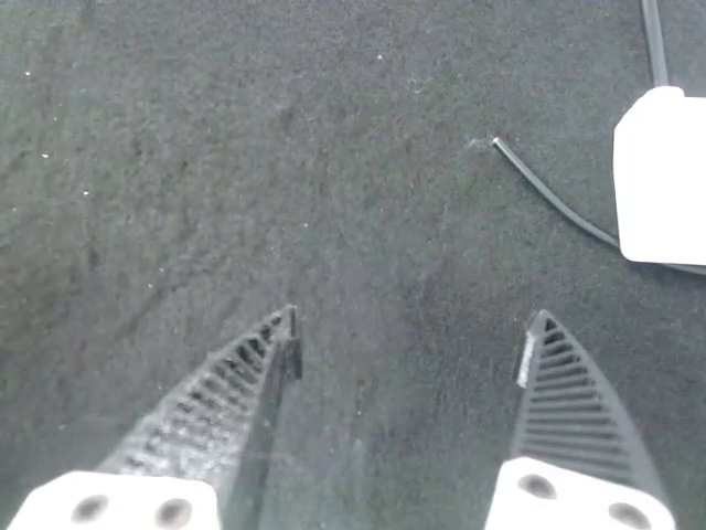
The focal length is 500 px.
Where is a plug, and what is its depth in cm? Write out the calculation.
Position in the image: (663, 176)
Opposite edges: (659, 86), (659, 263)
Size in pixels = 263 - 86 = 177 px
True size ≈ 6.0 cm
Distance from the camera = focal length × true size / size in pixels = 500 × 6.0 / 177 = 16.9 cm
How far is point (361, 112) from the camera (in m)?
0.184
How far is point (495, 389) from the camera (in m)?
0.155
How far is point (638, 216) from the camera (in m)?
0.158
